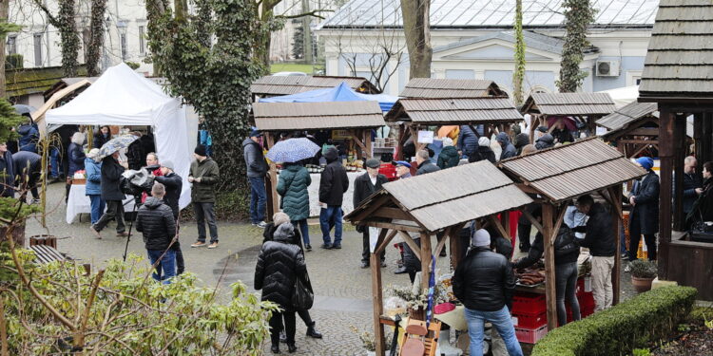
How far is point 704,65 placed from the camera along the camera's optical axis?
12234 mm

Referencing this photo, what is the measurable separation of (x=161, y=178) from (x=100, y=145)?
25.6 feet

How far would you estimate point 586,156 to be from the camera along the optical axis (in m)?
12.1

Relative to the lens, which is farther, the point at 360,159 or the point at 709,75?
the point at 360,159

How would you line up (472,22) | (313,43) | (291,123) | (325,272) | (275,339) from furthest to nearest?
(313,43)
(472,22)
(291,123)
(325,272)
(275,339)

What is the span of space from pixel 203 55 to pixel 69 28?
40.6ft

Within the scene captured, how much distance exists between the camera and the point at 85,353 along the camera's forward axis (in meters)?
6.17

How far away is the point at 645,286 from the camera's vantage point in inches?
514

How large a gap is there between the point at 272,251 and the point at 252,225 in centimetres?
803

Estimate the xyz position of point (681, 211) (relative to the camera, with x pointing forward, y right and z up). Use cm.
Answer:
(1345, 466, -48)

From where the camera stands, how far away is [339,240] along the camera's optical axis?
1661cm

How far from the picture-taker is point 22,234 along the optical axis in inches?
492

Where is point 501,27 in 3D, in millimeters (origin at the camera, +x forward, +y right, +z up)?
(43094, 6672, 6956)

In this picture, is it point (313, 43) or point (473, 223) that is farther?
point (313, 43)

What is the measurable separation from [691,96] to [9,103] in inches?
328

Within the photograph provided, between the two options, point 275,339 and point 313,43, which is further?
point 313,43

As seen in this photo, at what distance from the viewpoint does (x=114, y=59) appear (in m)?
52.4

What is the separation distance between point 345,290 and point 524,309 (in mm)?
3669

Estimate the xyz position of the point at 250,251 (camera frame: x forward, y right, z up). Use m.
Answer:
(16.64, -1.88, -1.30)

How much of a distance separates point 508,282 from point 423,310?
932 mm

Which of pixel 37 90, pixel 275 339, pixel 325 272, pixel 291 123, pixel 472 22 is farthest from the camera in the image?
pixel 472 22

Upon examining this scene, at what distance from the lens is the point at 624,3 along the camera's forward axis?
42156 millimetres

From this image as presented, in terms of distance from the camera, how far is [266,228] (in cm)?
1144
